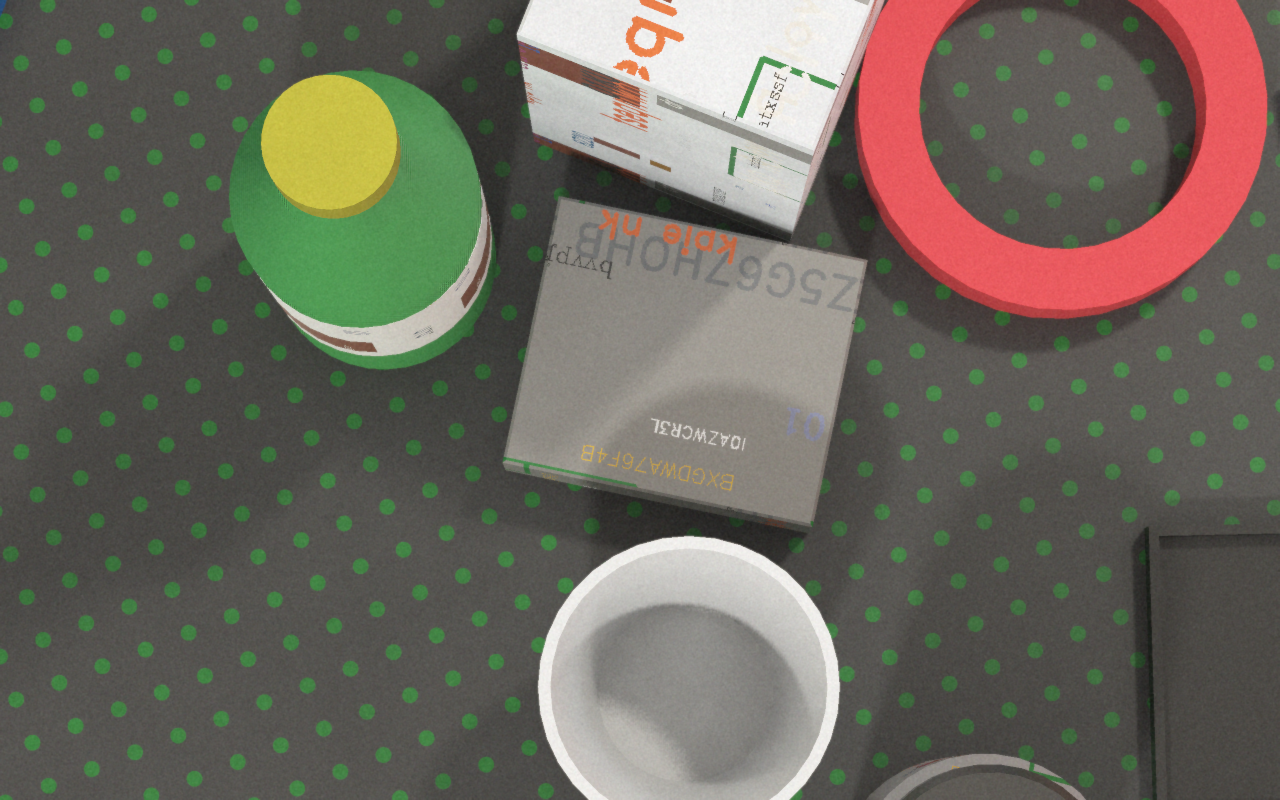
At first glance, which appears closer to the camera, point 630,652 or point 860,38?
point 860,38

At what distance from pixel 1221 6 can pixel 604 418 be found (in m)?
0.197

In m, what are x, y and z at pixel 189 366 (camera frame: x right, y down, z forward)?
(-0.121, -0.009, 1.296)

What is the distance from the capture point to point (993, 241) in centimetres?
127.5

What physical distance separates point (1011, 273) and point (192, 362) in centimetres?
22.0

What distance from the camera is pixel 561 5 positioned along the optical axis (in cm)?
111.7

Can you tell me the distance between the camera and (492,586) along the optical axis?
4.237 feet

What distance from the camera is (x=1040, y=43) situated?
4.276 ft

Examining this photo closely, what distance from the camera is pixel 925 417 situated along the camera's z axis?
4.249 feet

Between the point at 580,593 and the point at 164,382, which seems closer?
the point at 580,593

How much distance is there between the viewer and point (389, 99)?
114.0cm

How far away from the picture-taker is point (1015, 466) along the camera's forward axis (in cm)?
129.4

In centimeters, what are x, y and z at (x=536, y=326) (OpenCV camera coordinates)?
(-2.7, -1.9, 126.6)

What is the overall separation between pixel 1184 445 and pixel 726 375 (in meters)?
0.128

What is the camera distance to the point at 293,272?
1144 millimetres

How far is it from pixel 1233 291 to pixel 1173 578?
0.259ft

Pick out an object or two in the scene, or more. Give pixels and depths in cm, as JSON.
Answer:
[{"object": "cup", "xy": [688, 677], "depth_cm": 128.5}]
